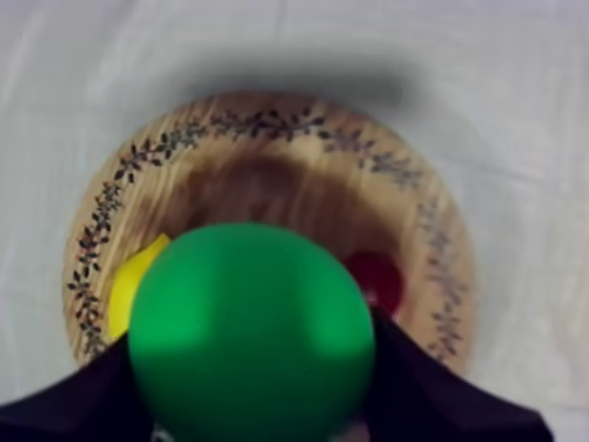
distance camera the spot at pixel (577, 223)
Answer in cm. Round it. Reply in plain English. I'd estimate 31 centimetres.
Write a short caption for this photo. Green rounded object above a patterned wooden plate
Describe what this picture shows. A large, smooth green object is held by dark gripper fingers over a round wooden plate with a leafy border, with a yellow item and a dark red item partly visible on the plate and a pale cloth-like surface beneath it.
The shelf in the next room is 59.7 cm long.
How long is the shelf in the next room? The shelf in the next room is 59.7 cm long.
What's the depth of the point at (272, 128) in this frame in cm? Round it. Reply in plain English. It's 31 centimetres away.
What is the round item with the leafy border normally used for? It is normally used for holding or serving food.
